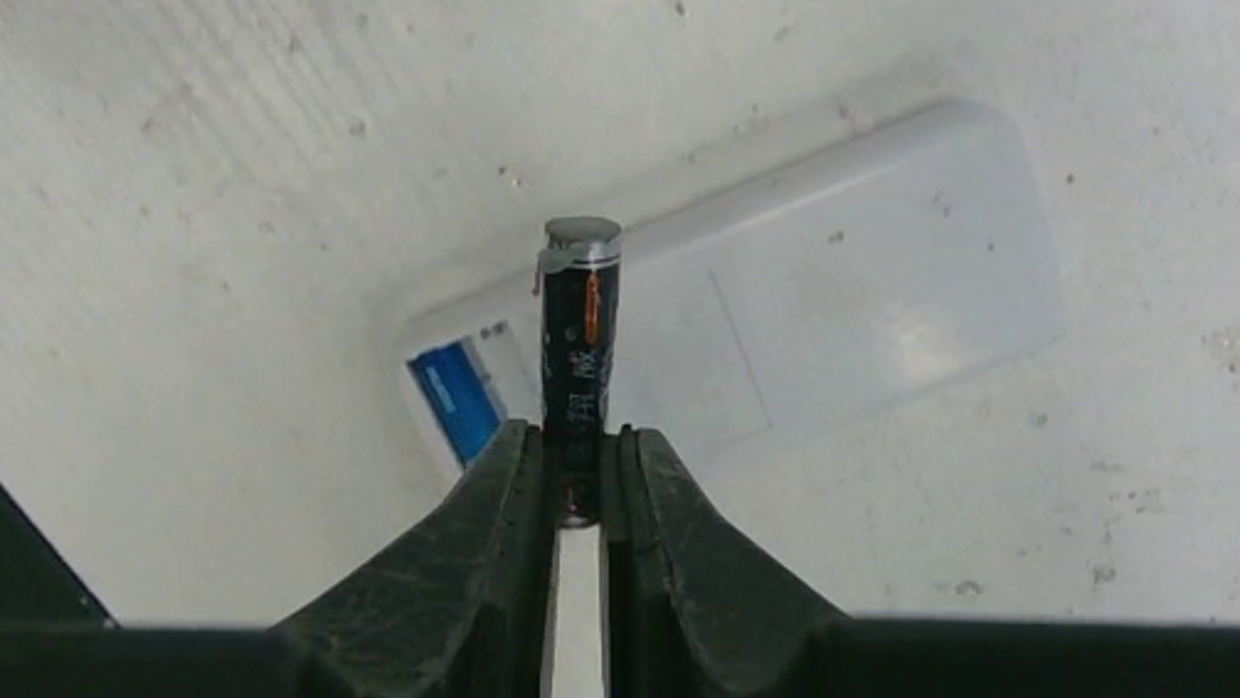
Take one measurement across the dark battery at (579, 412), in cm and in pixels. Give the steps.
Physical size ≈ 4.1 cm
Edges: (579, 218), (579, 524)
Size in pixels = 524 - 218 = 306 px
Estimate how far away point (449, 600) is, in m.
0.08
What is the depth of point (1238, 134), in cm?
22.4
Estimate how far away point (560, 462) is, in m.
0.14
